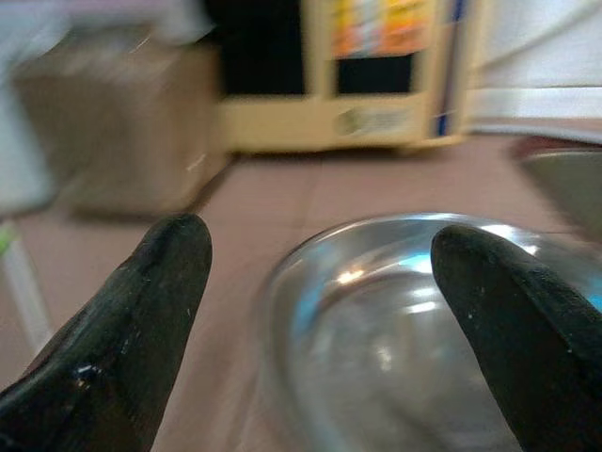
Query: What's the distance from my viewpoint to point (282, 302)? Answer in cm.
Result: 19.8 cm.
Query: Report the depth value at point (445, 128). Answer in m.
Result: 0.324 m.
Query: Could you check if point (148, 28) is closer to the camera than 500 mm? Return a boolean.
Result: True
